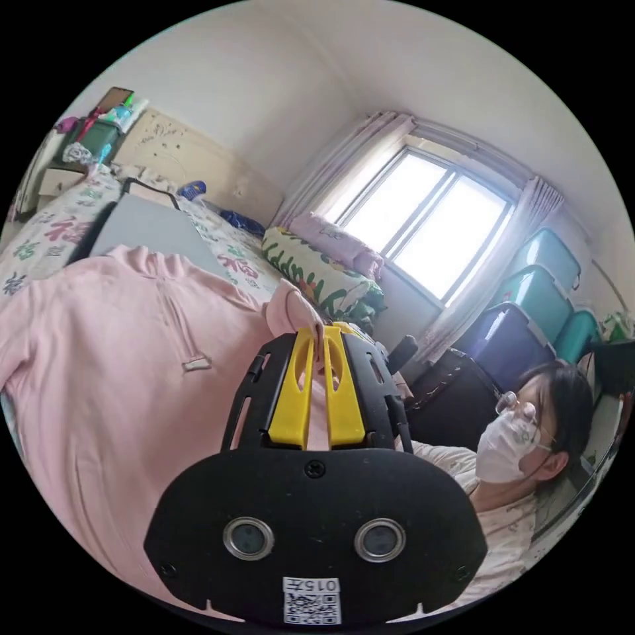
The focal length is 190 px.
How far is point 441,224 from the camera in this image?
163.7cm

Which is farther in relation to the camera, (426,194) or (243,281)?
(426,194)

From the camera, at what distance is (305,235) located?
1.432m

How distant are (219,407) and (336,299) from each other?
0.925 meters

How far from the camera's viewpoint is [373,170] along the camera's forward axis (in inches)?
71.97

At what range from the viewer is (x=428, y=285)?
1.734 m

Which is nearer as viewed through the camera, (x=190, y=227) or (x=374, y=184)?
(x=190, y=227)

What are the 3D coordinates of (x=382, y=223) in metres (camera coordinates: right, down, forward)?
(0.743, -1.198, 1.982)

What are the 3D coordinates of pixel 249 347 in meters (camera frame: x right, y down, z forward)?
(-0.173, 0.059, 0.430)

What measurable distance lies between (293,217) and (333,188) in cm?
59.6

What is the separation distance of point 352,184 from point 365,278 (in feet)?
4.962

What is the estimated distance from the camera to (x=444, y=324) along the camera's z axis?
124.5cm

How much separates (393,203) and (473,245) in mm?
1077

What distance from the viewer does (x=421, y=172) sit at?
1.681 m

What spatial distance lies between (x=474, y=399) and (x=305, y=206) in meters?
2.380

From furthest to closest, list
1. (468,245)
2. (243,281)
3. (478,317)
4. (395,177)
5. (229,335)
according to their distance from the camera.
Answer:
(395,177), (468,245), (478,317), (243,281), (229,335)

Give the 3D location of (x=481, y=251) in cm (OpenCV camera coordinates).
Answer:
(166.7, -75.1, 140.8)

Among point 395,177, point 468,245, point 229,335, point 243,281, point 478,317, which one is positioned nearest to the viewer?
point 229,335

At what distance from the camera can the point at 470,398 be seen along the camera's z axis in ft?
2.254

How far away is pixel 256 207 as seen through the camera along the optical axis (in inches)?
83.99

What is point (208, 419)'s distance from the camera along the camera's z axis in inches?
8.68

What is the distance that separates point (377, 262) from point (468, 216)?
148.6cm

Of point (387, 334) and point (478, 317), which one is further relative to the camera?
point (387, 334)
